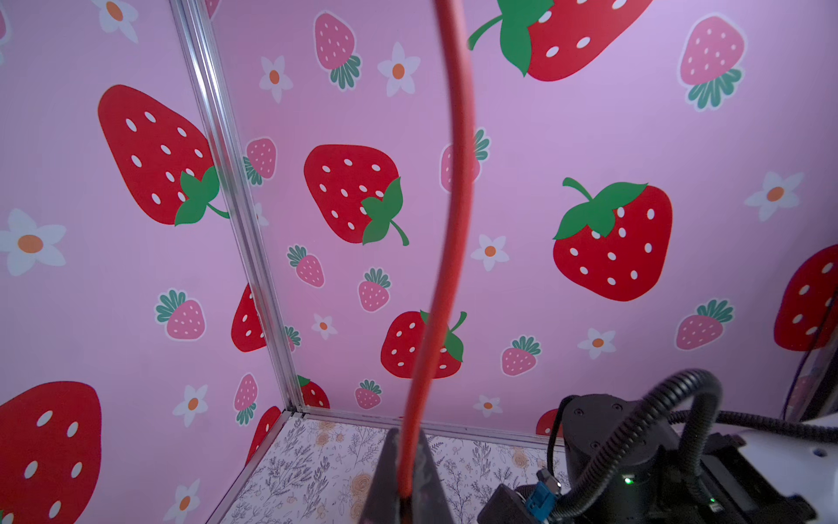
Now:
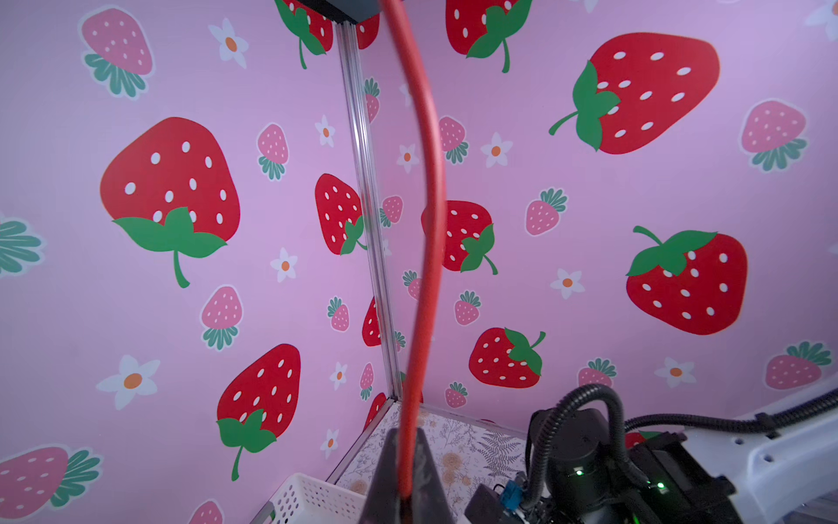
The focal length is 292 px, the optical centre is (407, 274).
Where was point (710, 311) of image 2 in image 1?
[634, 274]
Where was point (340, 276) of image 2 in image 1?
[180, 258]
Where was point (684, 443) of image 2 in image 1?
moved
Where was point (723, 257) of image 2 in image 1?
[650, 213]
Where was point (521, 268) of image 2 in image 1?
[437, 235]
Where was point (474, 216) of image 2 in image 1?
[375, 167]
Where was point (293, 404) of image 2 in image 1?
[88, 476]
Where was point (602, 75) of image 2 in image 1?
out of view
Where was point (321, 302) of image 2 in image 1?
[141, 301]
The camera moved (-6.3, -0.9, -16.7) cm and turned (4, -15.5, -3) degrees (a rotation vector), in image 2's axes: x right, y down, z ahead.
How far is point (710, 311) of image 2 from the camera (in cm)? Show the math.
Match in image 1: (634, 274)
Lens distortion: small
With the camera's turn undone = (634, 274) rotated by (-4, 15.5, 3) degrees = (800, 316)
Shift in x = 800 - 710 = 90 px
Pixels from centre = 800 - 407 = 393 px
Depth = (focal length · move right - pixels from centre · move ahead) / shift = (292 · (-6.3) - 393 · (-16.7)) / 90 = (-1839.6 - (-6563.1)) / 90 = 4723.5 / 90 = 52.5 cm
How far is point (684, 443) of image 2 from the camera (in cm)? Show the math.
Match in image 1: it moved, so can't triangulate
Depth ≈ 27.7 cm
